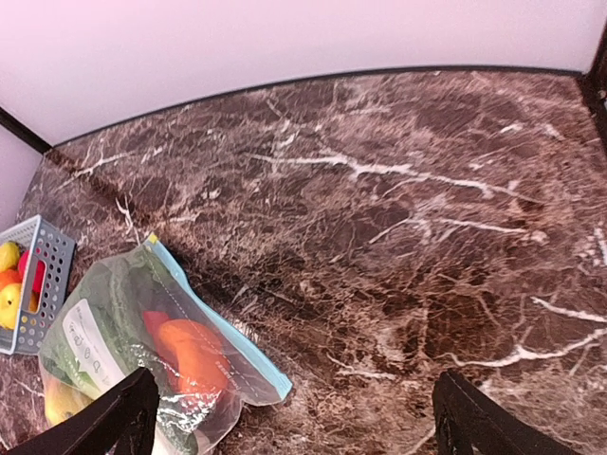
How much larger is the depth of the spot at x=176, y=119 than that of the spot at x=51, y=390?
244 millimeters
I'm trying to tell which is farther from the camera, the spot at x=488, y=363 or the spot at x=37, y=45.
the spot at x=37, y=45
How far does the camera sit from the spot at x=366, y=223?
296 millimeters
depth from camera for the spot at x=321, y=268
294 millimeters
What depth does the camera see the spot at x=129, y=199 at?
436 millimeters
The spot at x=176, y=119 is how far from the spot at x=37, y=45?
331 millimeters
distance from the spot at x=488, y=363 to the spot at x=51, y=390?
396 millimeters
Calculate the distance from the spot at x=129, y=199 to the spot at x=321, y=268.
313 millimeters
